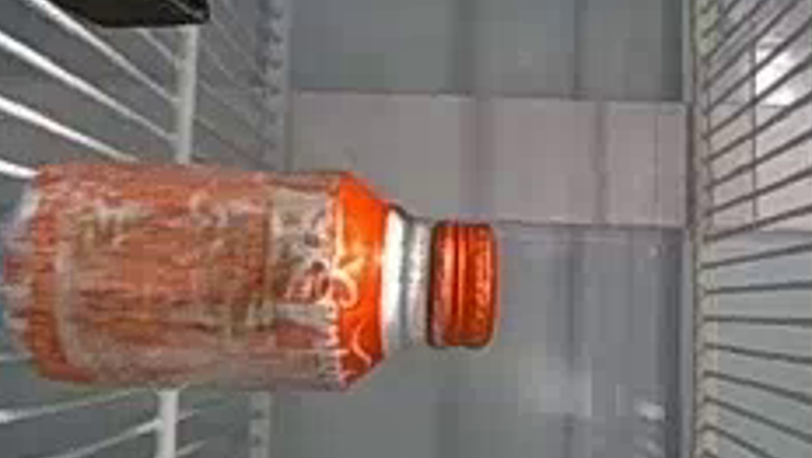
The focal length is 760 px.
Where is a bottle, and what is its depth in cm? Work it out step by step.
Pixel: (194, 274)
Opposite edges: (2, 271), (495, 282)
Apparent span = sqrt((495 - 2)^2 + (282 - 271)^2) = 493 px
Actual span ≈ 12.8 cm
Distance = focal length * actual span / apparent span = 760 * 12.8 / 493 = 19.7 cm
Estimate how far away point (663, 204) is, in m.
0.50
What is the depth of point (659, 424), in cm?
50.2
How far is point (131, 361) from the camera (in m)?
0.20
